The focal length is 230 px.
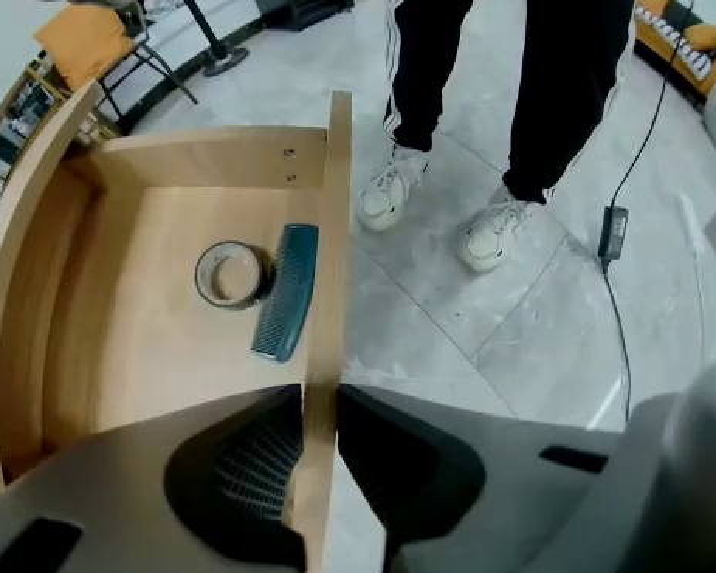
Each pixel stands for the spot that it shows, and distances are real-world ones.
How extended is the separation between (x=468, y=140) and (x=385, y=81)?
402mm

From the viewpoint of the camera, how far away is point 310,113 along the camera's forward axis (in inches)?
26.21

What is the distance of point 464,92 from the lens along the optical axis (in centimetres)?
63.8

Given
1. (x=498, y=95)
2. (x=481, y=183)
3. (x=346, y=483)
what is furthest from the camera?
(x=498, y=95)

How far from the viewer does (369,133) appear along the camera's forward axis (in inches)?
24.12

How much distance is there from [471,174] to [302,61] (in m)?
0.94

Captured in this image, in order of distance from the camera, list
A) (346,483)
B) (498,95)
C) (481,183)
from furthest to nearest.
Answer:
(498,95)
(481,183)
(346,483)

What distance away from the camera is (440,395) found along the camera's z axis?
43.4 cm

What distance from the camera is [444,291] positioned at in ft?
1.58

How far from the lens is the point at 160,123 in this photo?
817 millimetres

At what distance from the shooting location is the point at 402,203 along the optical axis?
1.615ft

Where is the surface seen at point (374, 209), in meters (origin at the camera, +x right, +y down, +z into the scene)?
(0.037, -0.160, 0.480)

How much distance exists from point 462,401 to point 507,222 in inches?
14.12

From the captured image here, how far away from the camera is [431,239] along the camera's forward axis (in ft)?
1.68

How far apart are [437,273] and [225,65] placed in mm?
1549

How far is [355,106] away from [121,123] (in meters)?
1.49

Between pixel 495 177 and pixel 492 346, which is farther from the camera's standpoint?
pixel 495 177

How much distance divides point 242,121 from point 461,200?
823 mm

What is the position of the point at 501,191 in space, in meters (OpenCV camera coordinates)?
(0.300, -0.189, 0.436)

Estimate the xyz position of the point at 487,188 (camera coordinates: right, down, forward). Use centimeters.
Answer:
(33.0, -23.9, 53.6)

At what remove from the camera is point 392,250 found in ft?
1.69

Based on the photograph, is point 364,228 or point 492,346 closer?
point 492,346
